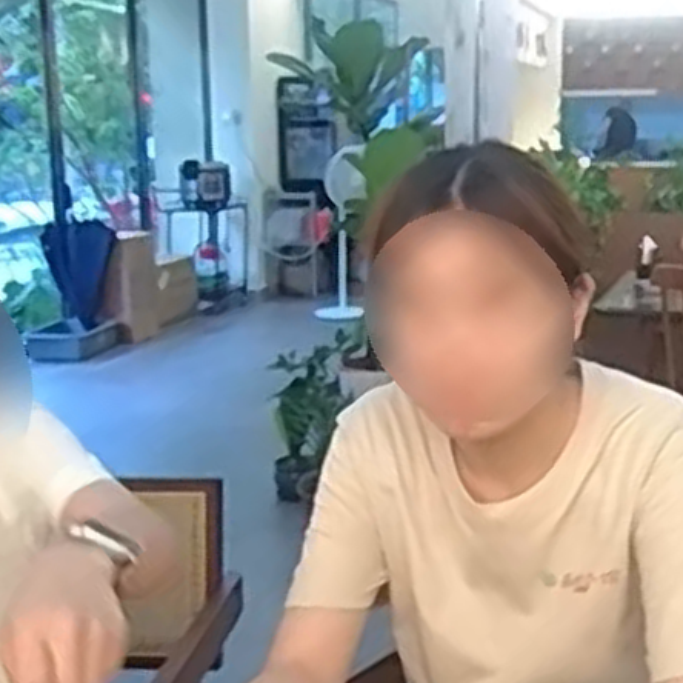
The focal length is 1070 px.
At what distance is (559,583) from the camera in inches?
37.47

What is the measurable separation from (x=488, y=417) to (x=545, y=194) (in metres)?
0.19

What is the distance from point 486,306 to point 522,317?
0.101ft

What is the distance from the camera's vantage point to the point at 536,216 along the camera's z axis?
0.87 meters

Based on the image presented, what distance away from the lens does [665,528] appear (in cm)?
87.1

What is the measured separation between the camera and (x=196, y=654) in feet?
4.52

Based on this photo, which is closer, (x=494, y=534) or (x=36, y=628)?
(x=36, y=628)

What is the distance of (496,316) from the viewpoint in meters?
0.86

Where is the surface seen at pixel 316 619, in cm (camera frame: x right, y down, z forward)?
(-1.9, 24.8, 96.0)

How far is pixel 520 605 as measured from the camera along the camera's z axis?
0.97 m

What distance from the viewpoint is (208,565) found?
1485 mm

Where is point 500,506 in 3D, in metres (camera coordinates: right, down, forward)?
(0.146, 0.150, 0.953)

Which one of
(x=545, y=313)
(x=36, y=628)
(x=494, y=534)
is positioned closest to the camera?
(x=36, y=628)

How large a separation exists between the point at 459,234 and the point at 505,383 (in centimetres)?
12.8

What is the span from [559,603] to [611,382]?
0.21 meters

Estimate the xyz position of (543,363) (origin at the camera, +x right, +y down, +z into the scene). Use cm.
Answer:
(16.7, 1.9, 86.0)

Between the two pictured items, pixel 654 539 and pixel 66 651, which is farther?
pixel 654 539

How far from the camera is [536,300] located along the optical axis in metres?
0.86

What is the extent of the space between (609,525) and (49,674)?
1.582 feet

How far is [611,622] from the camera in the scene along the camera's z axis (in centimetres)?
92.3

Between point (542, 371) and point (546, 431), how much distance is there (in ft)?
0.41

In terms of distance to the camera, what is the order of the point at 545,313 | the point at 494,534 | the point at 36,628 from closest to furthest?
the point at 36,628 → the point at 545,313 → the point at 494,534
